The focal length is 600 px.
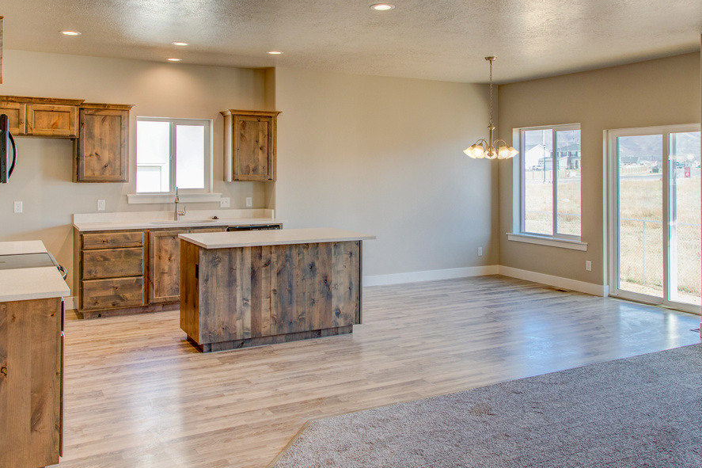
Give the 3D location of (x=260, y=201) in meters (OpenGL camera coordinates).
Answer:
(-1.05, 0.38, -6.95)

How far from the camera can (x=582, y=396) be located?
12.0 feet

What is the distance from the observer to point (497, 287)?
730 cm

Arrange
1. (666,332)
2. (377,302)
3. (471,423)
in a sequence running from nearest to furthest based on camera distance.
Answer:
(471,423), (666,332), (377,302)

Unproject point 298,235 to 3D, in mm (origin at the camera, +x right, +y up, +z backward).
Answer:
(-436, -12, -4968)

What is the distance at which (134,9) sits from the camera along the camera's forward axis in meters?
4.28

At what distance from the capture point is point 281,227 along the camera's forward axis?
654cm

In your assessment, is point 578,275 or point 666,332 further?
point 578,275

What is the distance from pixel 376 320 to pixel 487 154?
210 centimetres

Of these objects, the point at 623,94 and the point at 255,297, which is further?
the point at 623,94

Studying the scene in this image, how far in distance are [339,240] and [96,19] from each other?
2.57 m

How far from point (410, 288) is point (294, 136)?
227 centimetres

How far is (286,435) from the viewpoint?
3124 millimetres

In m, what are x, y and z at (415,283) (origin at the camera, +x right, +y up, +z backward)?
(0.81, -0.62, -7.58)

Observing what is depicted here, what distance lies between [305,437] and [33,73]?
15.4 ft

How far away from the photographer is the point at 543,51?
5.74 m

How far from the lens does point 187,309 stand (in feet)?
15.7

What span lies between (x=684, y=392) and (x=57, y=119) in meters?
5.60

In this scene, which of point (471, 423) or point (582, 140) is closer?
point (471, 423)

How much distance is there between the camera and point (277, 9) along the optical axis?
430 cm

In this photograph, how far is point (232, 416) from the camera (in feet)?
11.0

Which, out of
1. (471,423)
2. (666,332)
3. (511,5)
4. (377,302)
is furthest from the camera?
(377,302)

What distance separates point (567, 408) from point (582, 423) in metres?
0.20
